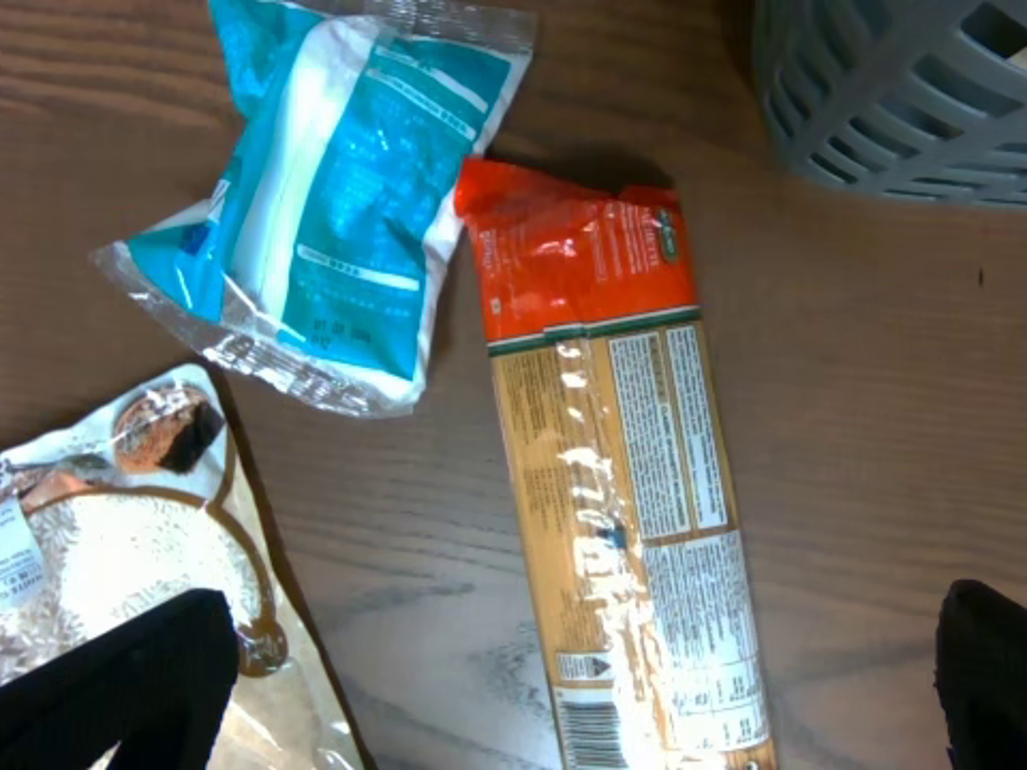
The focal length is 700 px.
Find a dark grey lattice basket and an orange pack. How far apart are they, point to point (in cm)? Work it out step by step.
Dark grey lattice basket: pixel (914, 118), depth ≈ 16.4 cm
Orange pack: pixel (623, 490), depth ≈ 25.3 cm
Gap across the image ≈ 11.8 cm
Depth gap = 25.3 - 16.4 = 8.9 cm
Straight-line distance = √(gap across the image² + depth gap²) = √(11.8² + 8.9²) = 14.8 cm
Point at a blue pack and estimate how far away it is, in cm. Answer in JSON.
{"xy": [289, 274], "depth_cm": 23.0}
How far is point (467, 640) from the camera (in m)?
0.291
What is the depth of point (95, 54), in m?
0.285
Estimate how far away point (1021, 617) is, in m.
0.083
